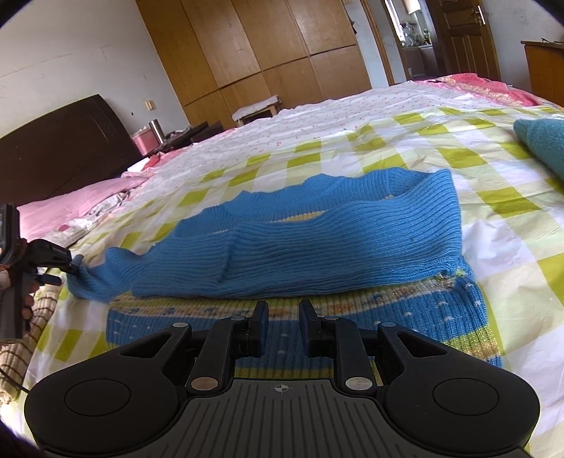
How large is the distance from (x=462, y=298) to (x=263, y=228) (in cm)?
18.2

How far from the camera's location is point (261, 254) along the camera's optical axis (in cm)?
22.8

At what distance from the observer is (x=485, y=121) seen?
1.088 ft

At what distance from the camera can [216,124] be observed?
5.581 feet

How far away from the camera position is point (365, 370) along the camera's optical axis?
0.061 meters

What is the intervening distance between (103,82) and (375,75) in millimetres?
2299

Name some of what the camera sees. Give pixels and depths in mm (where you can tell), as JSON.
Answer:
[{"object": "teal folded cloth", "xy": [543, 144]}, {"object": "blue knit sweater", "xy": [317, 254], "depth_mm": 204}, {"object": "checked bed sheet", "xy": [494, 197], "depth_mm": 196}]

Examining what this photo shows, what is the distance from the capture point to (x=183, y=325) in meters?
0.085

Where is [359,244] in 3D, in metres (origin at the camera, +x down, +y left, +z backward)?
(0.001, -0.058, -0.195)

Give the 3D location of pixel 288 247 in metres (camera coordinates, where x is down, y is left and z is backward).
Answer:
(0.004, -0.005, -0.219)

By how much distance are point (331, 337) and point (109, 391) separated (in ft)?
0.240

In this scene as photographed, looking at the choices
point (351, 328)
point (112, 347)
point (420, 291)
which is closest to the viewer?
point (351, 328)

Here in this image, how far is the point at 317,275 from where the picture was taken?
0.633ft

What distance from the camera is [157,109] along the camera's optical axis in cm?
185.0

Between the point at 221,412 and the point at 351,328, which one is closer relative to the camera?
the point at 221,412

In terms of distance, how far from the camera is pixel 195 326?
0.643ft

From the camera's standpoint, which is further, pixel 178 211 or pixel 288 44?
pixel 288 44

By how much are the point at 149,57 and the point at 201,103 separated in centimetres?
71.7
